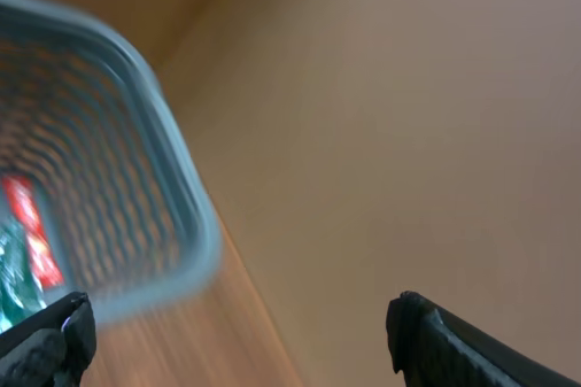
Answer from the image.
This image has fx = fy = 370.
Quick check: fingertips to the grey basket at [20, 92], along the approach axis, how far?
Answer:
32.6 centimetres forward.
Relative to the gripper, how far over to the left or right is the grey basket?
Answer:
My estimate is 24.3 centimetres to the left.
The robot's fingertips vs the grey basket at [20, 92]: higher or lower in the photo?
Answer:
The robot's fingertips are lower in the photo.
